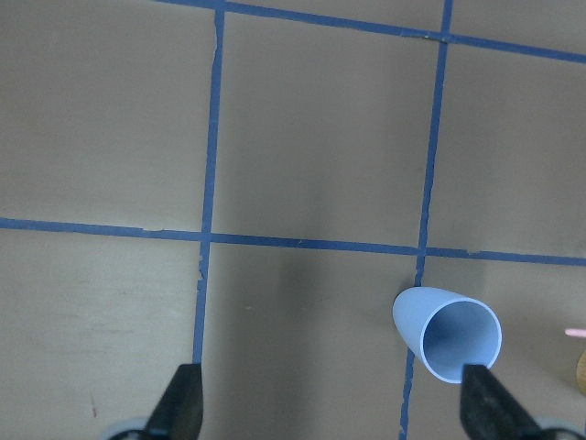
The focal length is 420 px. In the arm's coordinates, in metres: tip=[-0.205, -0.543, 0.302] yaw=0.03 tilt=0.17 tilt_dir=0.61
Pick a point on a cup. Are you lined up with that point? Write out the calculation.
Cup: at (450, 329)
Where the gripper would land: (269, 270)
Gap right in the image ≈ 0.193 m
Gap up in the image ≈ -0.068 m
Image right, in the arm's axes = (cos(yaw), sin(yaw)) = (cos(0.03), sin(0.03)) = (1.000, 0.030)
Image up, in the arm's axes = (-sin(yaw), cos(yaw)) = (-0.030, 1.000)
Move = gap right · image right + gap up · image up = 0.193 · (1.000, 0.030) + (-0.068) · (-0.030, 1.000) = (0.195, -0.062) m
New position = tip + move = (-0.205, -0.543) + (0.195, -0.062) = (-0.010, -0.605) m
Distance to move = √(0.195² + (-0.062)²) = 0.205 m
Lined up (within 0.02 m)? 0.205 ≥ 0.02, so no
